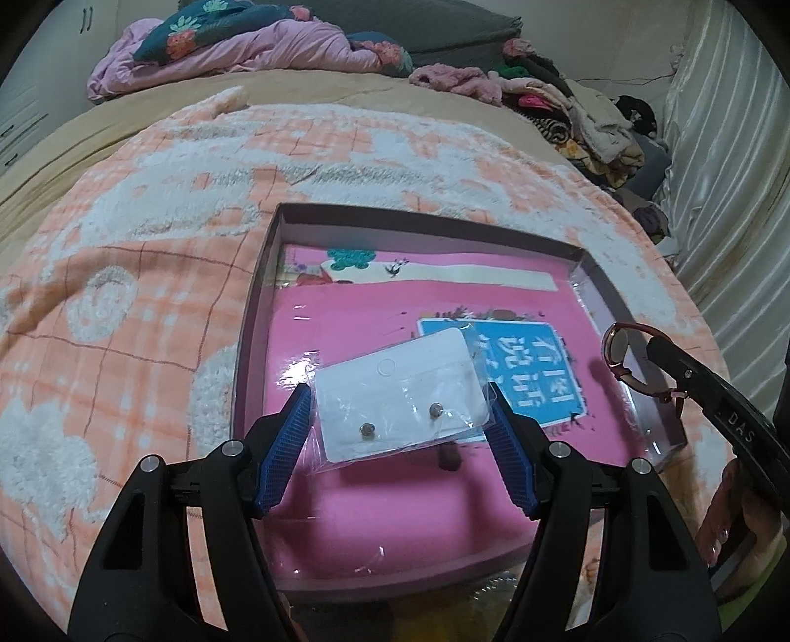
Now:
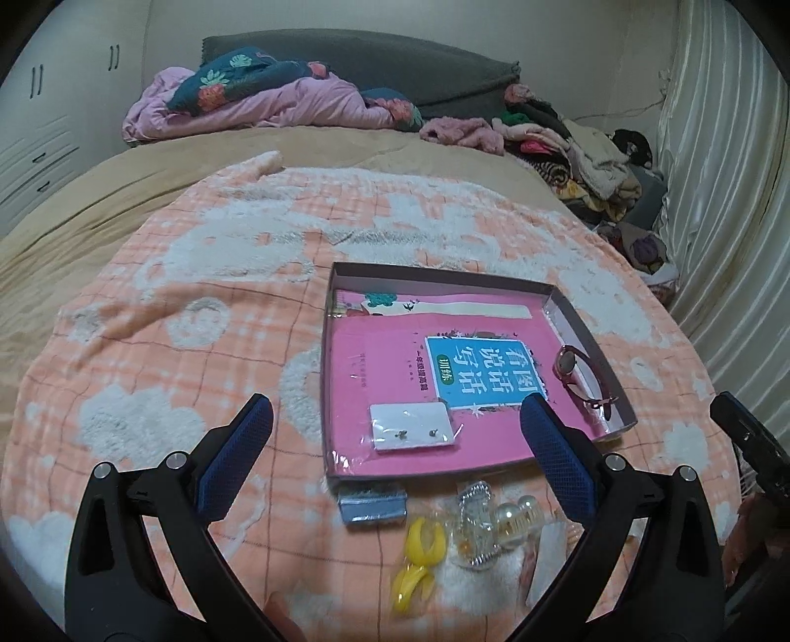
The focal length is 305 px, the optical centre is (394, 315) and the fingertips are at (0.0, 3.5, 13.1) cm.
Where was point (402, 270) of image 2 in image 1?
[383, 216]
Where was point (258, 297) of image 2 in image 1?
[173, 261]
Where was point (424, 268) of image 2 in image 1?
[416, 214]
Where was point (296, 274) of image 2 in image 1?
[233, 224]
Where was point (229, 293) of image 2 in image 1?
[136, 258]
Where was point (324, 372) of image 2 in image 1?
[245, 377]
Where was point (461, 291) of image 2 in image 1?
[466, 249]
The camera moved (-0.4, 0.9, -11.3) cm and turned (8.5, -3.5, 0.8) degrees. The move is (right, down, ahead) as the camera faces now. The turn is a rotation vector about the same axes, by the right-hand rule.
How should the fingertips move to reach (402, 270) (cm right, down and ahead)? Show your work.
Match in image 1: (383, 216)
Lens distortion: small
Corrected for the turn = (383, 216) rotated by (-8.5, 3.5, -0.8) degrees = (401, 264)
Disparity in y = 264 - 270 = -6 px, too small to triangulate
Estimated depth ≈ 34.3 cm
Right of the camera = (x - centre x) · depth / focal length = (402 - 394) · 34.3 / 305 = 0.9 cm
Down from the camera = (y - centre y) · depth / focal length = (270 - 315) · 34.3 / 305 = -5.1 cm
From the fingertips = (right, down, depth) - fingertips = (0.9, -5.1, 34.3) - (0.0, 3.5, 13.1) = (0.9, -8.6, 21.2) cm
Between the fingers? no
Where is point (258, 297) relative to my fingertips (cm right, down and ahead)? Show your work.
Match in image 1: (173, 261)
Lens distortion: too large to triangulate
Estimated depth ≈ 29.9 cm
Right of the camera ≈ -14.3 cm
Down from the camera ≈ -1.8 cm
From the fingertips = (right, down, depth) - fingertips = (-14.3, -1.8, 29.9) - (0.0, 3.5, 13.1) = (-14.3, -5.3, 16.8) cm
Between the fingers? no
